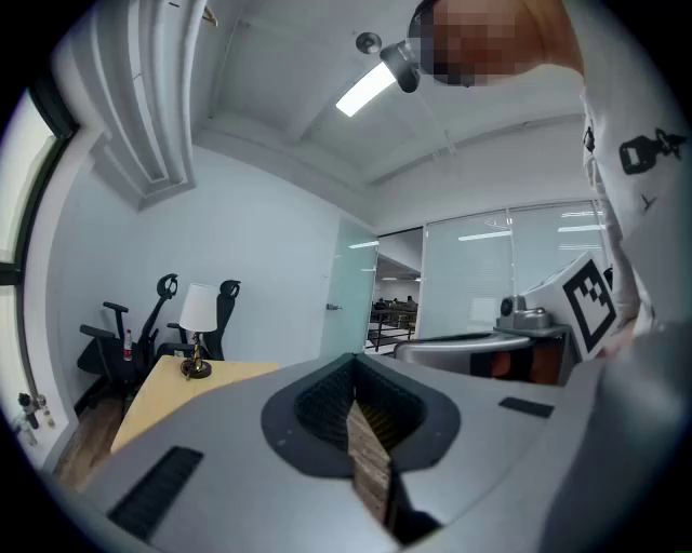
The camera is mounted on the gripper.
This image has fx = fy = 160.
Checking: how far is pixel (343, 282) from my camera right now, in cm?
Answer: 236.3 centimetres
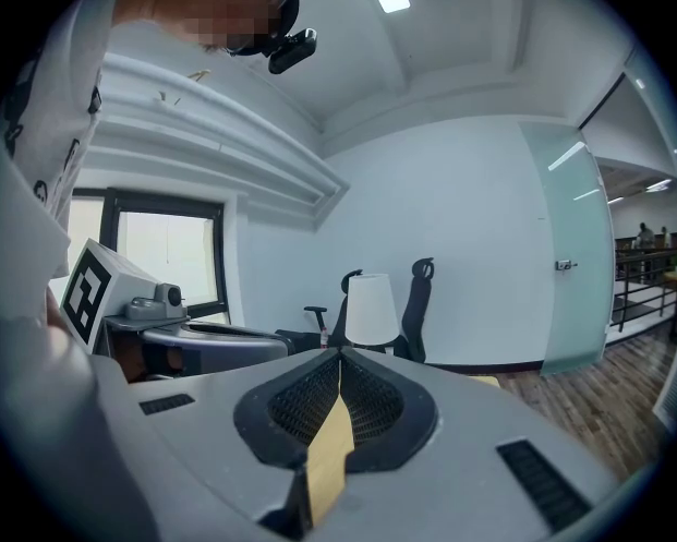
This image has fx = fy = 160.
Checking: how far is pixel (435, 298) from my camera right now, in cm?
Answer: 132.3 centimetres
